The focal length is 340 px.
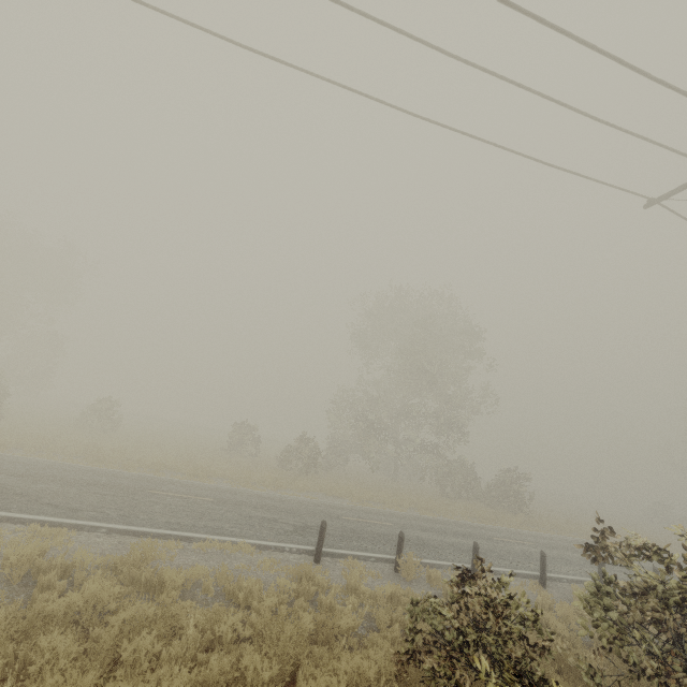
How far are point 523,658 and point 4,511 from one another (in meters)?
11.4

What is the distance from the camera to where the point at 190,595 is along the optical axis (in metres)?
6.68

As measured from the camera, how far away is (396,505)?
2077 cm

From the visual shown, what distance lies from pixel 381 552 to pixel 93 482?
33.4 ft

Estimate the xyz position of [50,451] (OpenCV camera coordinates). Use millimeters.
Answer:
(-13958, 5148, 16391)

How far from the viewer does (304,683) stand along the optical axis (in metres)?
4.82

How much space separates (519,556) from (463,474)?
1474cm

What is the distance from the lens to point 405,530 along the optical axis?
550 inches

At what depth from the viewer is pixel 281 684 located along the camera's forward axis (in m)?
4.91

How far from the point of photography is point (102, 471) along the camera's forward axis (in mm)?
14133

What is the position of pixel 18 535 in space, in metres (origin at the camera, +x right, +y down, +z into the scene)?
(-6.88, 4.06, 7.28)

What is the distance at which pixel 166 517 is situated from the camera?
1010 centimetres

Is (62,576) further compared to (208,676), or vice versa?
(62,576)

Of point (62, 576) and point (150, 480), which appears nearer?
point (62, 576)

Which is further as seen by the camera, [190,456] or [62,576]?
[190,456]

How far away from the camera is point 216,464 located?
21.3 m

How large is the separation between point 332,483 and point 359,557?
1216 centimetres

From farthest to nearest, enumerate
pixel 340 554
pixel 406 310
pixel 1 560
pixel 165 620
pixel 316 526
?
pixel 406 310 > pixel 316 526 > pixel 340 554 > pixel 1 560 > pixel 165 620

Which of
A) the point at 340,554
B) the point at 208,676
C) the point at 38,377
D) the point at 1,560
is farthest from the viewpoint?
the point at 38,377
